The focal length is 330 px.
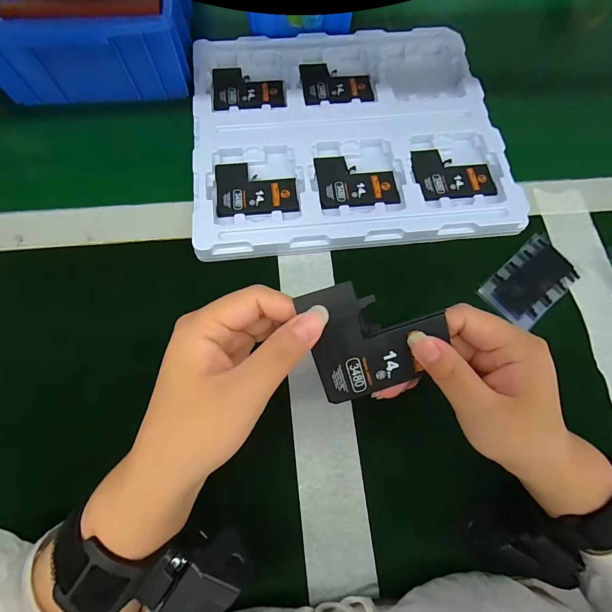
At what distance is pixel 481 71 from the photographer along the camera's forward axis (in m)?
1.152

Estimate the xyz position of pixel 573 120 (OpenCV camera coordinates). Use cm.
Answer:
(92.4, -64.3, 113.7)

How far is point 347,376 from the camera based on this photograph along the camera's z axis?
19.1 centimetres

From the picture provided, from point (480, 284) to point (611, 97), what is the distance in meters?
1.213

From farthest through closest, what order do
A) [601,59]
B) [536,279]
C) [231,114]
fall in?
1. [601,59]
2. [231,114]
3. [536,279]

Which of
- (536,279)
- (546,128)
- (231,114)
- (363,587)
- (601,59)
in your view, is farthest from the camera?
(546,128)

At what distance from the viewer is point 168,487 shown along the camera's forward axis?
0.534 feet

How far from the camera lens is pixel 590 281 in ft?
1.042

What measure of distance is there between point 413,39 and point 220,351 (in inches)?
18.25

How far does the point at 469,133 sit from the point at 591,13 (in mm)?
1073

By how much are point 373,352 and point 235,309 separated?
0.081m

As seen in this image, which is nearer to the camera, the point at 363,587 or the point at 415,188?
the point at 363,587

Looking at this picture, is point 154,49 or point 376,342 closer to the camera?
point 376,342

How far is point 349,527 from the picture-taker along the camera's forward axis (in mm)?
251

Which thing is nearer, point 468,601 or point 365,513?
point 468,601

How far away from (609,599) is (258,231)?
14.39 inches

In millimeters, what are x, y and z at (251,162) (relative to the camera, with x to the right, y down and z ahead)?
(-57, -150, 343)

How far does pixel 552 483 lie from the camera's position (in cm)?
19.3

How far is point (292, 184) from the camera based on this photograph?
332 millimetres

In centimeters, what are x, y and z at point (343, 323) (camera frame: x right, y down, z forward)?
(2.0, 1.0, 17.9)

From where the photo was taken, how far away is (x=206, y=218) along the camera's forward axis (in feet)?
1.008

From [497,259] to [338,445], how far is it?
236mm

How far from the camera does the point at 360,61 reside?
39.6 centimetres
